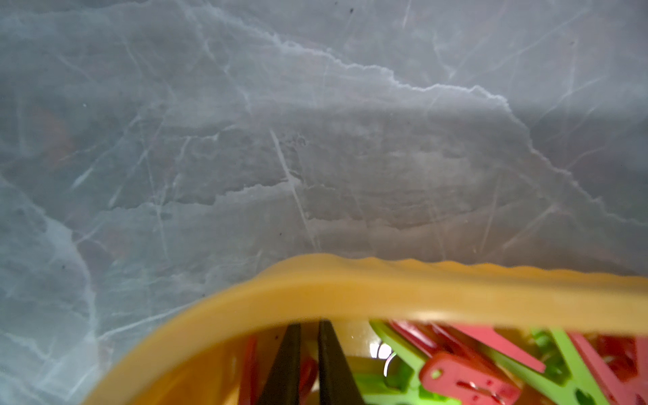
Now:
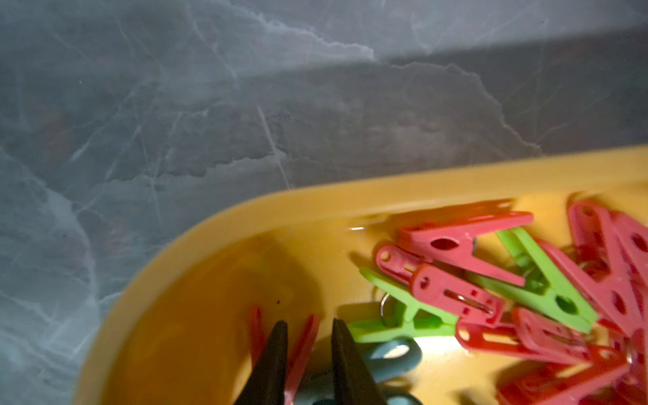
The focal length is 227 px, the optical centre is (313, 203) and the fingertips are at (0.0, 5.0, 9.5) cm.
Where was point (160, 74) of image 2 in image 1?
[169, 96]
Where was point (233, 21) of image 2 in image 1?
[246, 41]
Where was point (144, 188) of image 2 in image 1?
[150, 217]
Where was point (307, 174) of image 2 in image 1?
[323, 202]
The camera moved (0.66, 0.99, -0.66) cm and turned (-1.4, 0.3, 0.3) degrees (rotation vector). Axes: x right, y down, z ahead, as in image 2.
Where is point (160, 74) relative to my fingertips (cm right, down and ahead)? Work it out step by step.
Same point in image 1: (169, 96)
Lens distortion: small, but non-square pixels can throw off triangulation
Depth ≈ 10.1 cm
Right of the camera ≈ -6.8 cm
Down from the camera ≈ -5.4 cm
From the fingertips = (right, down, depth) - fingertips = (-6.8, -5.4, 10.1) - (0.0, 5.0, 9.5) = (-6.8, -10.4, 0.6) cm
Would closing now pinch that exact spot? no
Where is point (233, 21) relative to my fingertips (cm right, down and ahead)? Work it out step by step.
Same point in image 1: (246, 41)
Lens distortion: small
Without the rotation = (246, 41) rotated by (1.4, -0.3, -0.3) degrees = (243, 33)
Parallax in y = 33 - 21 = 12 px
Pixels from centre = 33 - 203 = -170 px
Depth = (focal length * move down - pixels from centre * move ahead) / parallax = (227 * 0.99 - (-170) * (-0.66)) / 12 = (224.73 - 112.2) / 12 = 112.53 / 12 = 9.4 cm
Right of the camera ≈ -3.3 cm
Down from the camera ≈ -7.1 cm
From the fingertips = (right, down, depth) - fingertips = (-3.3, -7.1, 9.4) - (0.0, 5.0, 9.5) = (-3.3, -12.1, -0.1) cm
Would closing now pinch that exact spot? no
